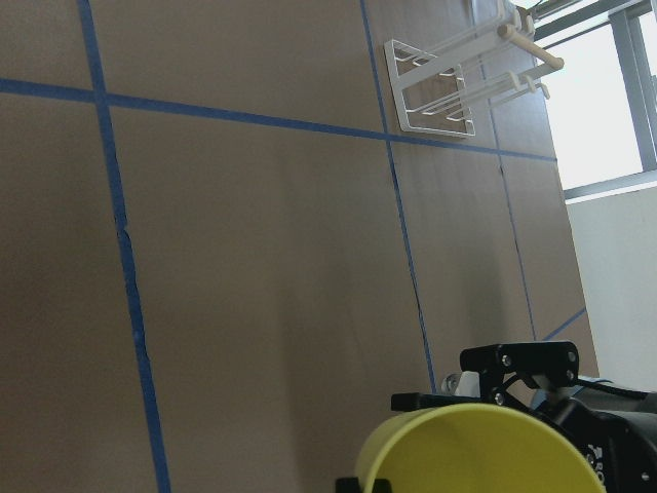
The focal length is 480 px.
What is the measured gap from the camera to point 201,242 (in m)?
0.41

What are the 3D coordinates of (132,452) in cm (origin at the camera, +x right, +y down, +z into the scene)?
(-14.2, 14.7, 34.6)

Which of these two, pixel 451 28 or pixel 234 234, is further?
pixel 451 28

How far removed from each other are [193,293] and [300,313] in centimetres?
12.6

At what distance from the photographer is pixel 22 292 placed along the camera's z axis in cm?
30.9

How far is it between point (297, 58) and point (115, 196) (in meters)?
0.29

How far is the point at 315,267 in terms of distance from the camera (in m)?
0.52

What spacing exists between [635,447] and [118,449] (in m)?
0.34

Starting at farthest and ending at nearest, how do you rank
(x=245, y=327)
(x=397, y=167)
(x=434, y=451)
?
(x=397, y=167) → (x=245, y=327) → (x=434, y=451)

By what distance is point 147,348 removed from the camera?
1.197 ft

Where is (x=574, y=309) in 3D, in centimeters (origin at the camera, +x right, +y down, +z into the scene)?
(60.6, 14.9, 117.9)

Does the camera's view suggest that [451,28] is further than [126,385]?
Yes

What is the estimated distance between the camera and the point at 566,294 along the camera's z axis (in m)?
1.15

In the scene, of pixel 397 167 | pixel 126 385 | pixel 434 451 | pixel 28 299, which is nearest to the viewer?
pixel 434 451

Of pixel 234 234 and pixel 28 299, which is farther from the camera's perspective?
pixel 234 234

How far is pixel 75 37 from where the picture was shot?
1.183ft

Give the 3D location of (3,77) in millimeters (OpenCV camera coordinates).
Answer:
(-220, -116, 320)

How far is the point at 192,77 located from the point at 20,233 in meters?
0.21

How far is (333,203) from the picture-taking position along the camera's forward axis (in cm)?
55.6

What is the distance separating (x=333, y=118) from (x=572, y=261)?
917 mm

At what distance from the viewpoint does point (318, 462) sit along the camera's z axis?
47.7cm

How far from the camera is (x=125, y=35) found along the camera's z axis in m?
0.39

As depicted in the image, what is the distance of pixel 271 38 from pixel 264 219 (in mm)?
206
